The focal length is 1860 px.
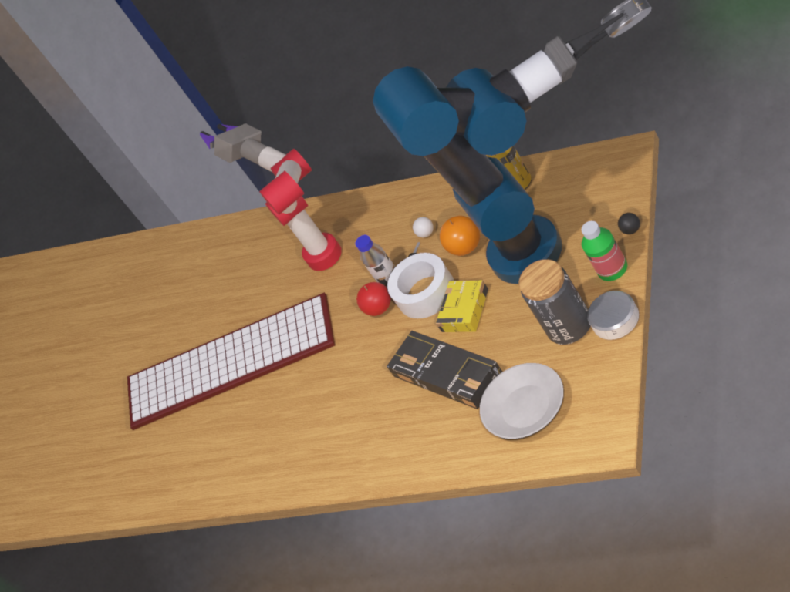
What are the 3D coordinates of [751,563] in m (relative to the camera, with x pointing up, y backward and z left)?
(-0.530, -3.667, -0.705)

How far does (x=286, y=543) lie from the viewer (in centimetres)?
419.5

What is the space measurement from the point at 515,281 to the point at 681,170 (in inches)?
44.59

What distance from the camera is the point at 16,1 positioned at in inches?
153.26

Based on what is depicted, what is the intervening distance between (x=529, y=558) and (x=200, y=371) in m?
0.843

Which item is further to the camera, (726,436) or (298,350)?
(726,436)

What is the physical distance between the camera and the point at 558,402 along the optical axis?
313.9 cm

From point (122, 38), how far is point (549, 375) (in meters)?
1.576

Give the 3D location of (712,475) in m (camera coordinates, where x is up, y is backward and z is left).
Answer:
(-0.371, -3.825, -0.654)

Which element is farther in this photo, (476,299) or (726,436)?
(726,436)

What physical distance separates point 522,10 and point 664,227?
931mm

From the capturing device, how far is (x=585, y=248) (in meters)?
3.224

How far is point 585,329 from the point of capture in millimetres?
3215

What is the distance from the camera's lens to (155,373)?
11.818 ft

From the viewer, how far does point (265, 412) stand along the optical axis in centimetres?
343.9

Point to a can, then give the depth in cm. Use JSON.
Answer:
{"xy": [629, 17], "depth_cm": 310.7}

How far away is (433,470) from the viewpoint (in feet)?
10.471

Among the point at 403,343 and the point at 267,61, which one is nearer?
the point at 403,343
